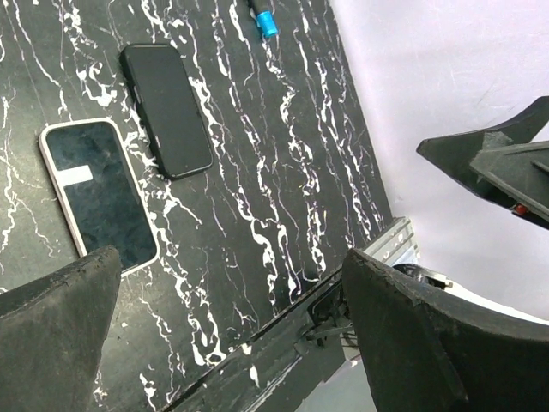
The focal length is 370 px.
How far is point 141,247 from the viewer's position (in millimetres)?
357

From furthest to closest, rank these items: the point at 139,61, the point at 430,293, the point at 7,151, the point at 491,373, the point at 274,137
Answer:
the point at 274,137, the point at 139,61, the point at 7,151, the point at 430,293, the point at 491,373

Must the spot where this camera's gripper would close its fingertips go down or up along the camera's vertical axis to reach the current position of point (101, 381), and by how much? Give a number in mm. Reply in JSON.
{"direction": "down", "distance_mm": 141}

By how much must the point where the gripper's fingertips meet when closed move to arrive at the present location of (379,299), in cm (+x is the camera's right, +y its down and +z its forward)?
(4.9, 0.9, -3.4)

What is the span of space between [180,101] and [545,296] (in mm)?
725

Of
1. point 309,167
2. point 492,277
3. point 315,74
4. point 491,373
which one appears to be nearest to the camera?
point 491,373

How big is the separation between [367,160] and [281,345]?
40.6 cm

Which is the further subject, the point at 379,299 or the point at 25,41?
the point at 25,41

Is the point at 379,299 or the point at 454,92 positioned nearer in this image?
the point at 379,299

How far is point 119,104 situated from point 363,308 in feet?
1.118

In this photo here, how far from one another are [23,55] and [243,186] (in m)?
0.278

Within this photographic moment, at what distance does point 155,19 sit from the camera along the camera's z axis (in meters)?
0.421

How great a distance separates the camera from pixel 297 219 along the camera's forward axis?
0.561m

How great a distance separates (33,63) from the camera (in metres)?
0.314

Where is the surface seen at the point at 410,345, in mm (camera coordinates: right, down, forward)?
(33, 34, 95)

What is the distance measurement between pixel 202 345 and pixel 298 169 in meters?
0.297

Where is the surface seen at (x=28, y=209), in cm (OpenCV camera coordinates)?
(-21.0, 0.3, 29.6)

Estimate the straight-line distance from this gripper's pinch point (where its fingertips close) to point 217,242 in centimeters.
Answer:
30.1

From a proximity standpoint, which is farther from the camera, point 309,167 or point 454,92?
point 454,92

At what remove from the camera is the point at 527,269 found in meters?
0.718

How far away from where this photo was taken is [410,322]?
9.4 centimetres

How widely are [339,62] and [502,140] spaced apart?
44.7 cm

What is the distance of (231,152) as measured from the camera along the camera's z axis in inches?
18.93

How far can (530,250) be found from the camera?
27.78 inches

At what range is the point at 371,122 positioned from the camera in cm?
77.5

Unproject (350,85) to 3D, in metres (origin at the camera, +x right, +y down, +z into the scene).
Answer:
(0.146, -0.234, 0.740)

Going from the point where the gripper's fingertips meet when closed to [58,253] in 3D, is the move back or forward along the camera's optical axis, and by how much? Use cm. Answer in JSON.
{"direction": "forward", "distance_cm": 16.0}
